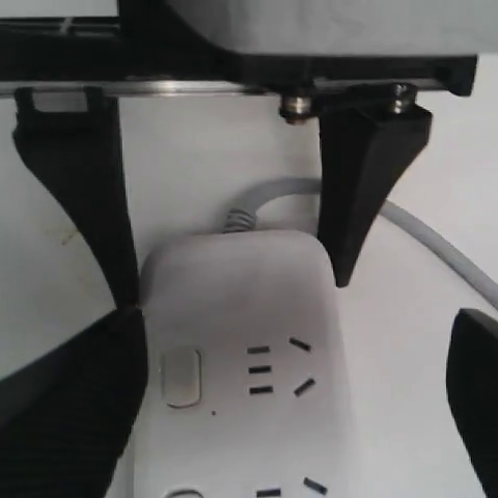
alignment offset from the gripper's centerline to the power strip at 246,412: 0.015 m to the left; 0.039 m down
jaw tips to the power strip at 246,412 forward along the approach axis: 0.033 m
